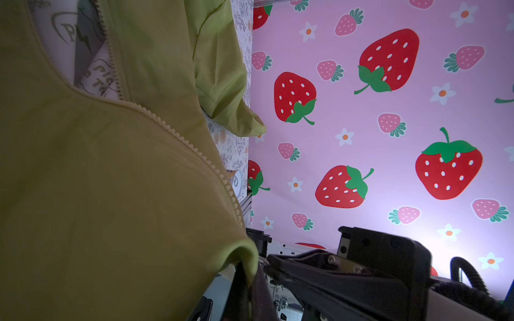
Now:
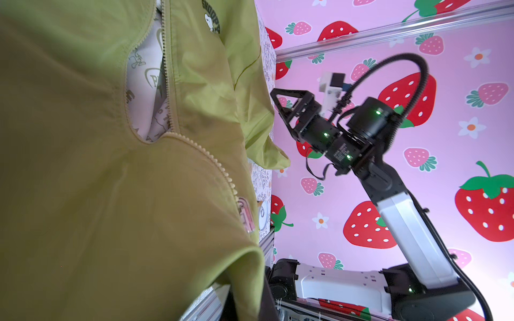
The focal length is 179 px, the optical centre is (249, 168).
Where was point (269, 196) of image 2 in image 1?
[246, 162]
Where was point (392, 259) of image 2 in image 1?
[355, 217]
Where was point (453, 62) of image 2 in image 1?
[439, 19]
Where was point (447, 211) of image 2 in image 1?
[407, 174]
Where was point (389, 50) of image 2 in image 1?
[378, 0]
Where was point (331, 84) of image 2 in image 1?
moved
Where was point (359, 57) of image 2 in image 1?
[345, 7]
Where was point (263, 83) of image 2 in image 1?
[233, 36]
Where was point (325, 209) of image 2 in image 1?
[300, 173]
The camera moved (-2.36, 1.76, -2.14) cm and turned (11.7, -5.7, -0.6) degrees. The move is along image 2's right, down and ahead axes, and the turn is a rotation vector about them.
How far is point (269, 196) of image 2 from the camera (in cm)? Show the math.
Match in image 1: (246, 162)
Lens distortion: small
Without the rotation = (246, 162) rotated by (-11.7, 5.7, 0.6) degrees = (264, 199)
Shift in x = 264 − 269 = -5 px, too small to triangulate
Depth by eye ≈ 71.2 cm
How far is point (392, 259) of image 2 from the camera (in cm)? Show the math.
Match in image 1: (355, 217)
Lens distortion: small, but non-square pixels can throw off triangulation
Depth by eye ≈ 61.9 cm
